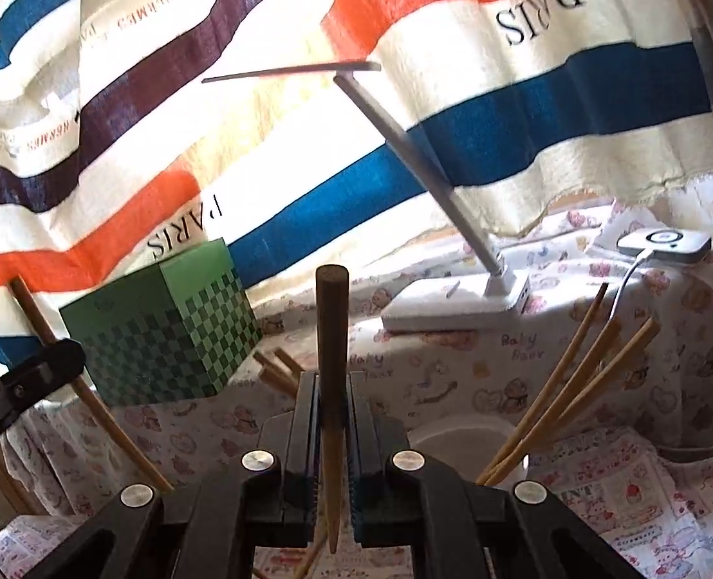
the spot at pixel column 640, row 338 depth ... 140 mm.
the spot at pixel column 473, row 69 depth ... 249 mm.
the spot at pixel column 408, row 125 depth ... 327 mm.
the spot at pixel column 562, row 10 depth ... 204 mm.
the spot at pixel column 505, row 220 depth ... 285 mm.
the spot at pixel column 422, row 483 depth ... 73 mm.
